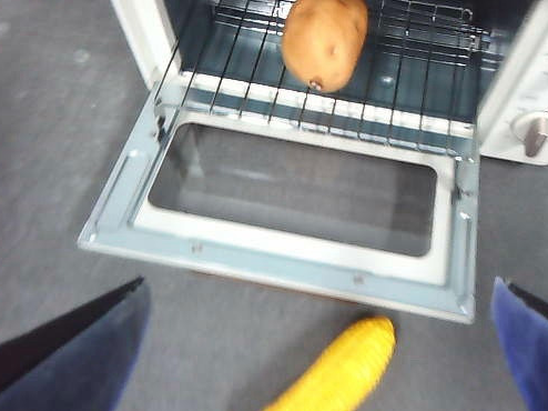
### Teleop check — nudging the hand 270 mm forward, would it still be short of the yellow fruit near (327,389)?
no

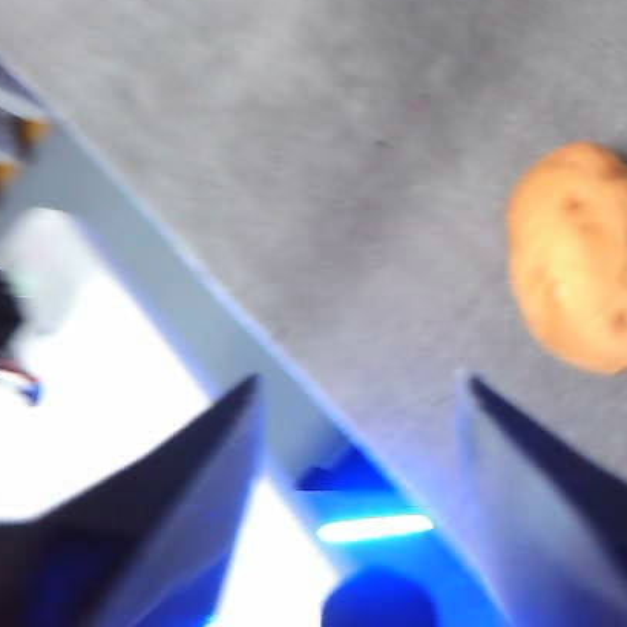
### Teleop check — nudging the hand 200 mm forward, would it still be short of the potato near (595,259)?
no

